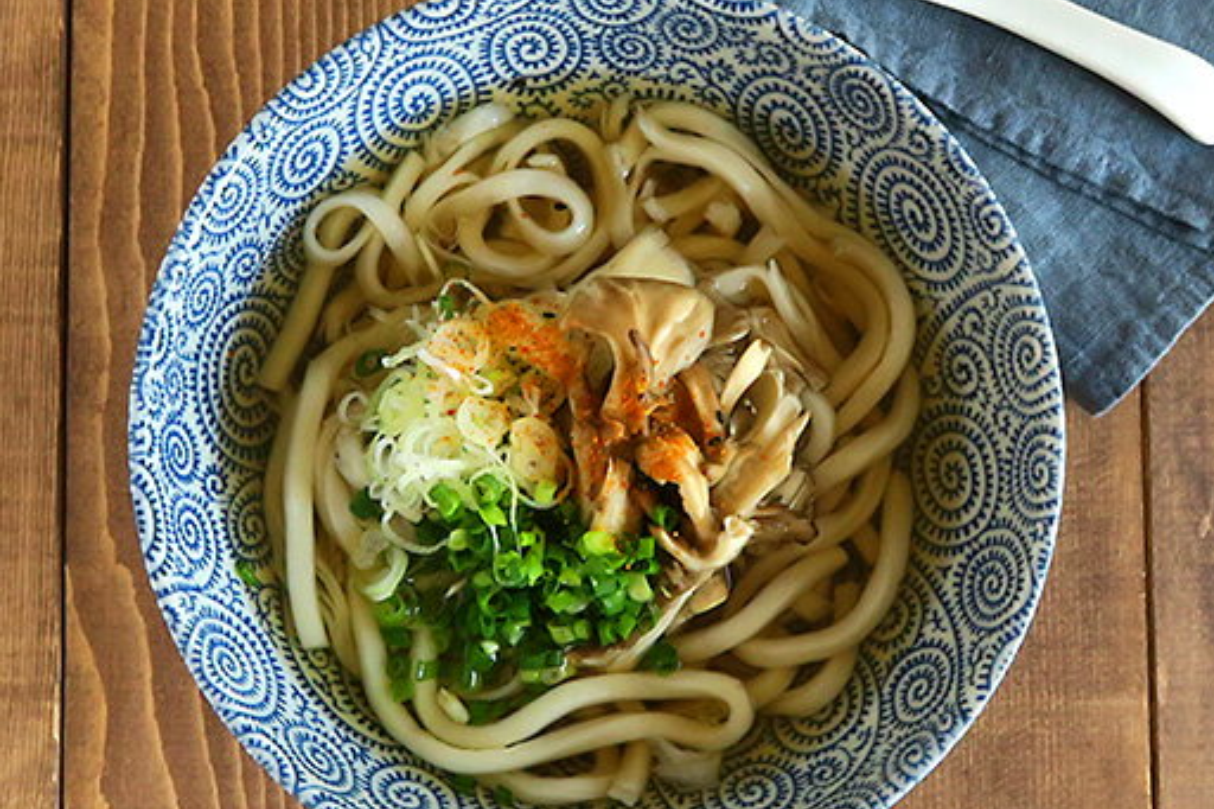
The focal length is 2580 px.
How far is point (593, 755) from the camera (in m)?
0.581
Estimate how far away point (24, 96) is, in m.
0.631
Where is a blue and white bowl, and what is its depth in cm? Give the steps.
Position in the image: (947, 449)
Opposite edges: (143, 328), (1053, 534)
Apparent span = sqrt((1053 - 143)^2 + (534 - 328)^2) = 933 px
Physical span ≈ 20.2 cm
Distance from the camera = focal length * physical span / apparent span = 2580 * 20.2 / 933 = 55.9 cm
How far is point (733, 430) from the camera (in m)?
0.569
